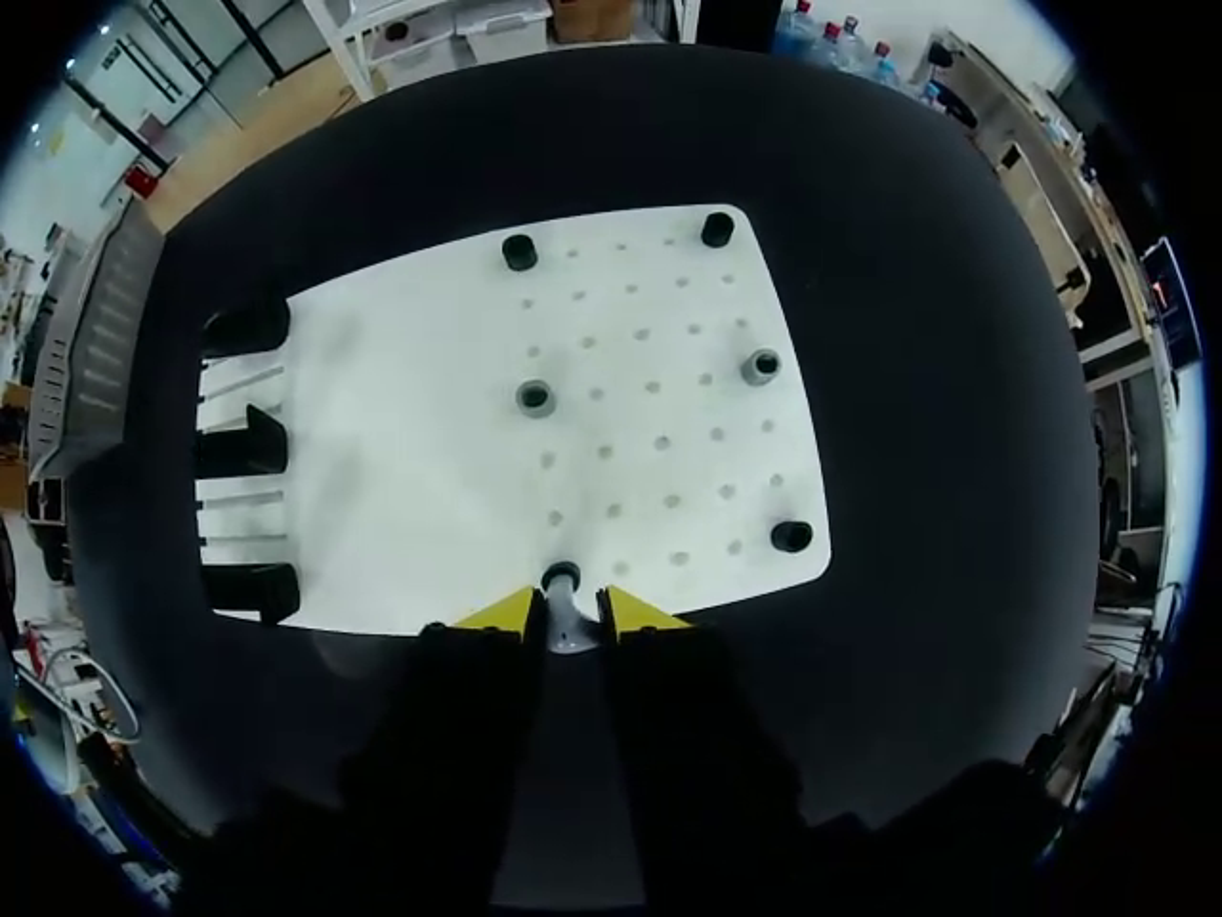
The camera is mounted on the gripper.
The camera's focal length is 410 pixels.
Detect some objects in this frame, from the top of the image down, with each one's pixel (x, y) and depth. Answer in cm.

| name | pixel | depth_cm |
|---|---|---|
| black cylinder | [718, 228] | 13.7 |
| black cylinder | [518, 251] | 13.8 |
| white perforated board | [619, 396] | 13.9 |
| black cylinder | [791, 537] | 12.2 |

